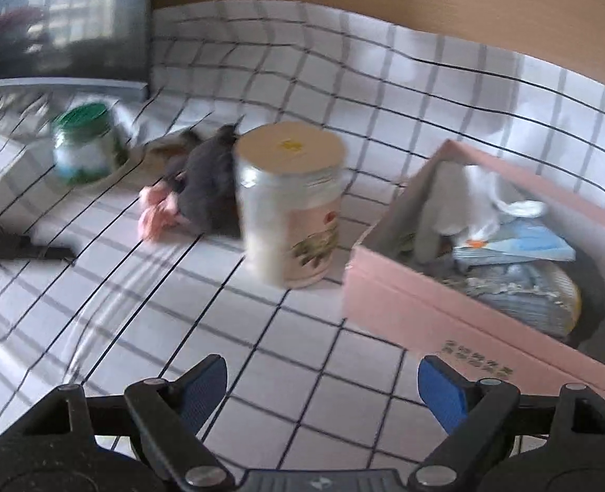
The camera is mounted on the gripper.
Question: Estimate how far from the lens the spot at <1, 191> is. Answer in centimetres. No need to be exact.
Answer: The depth is 33 centimetres.

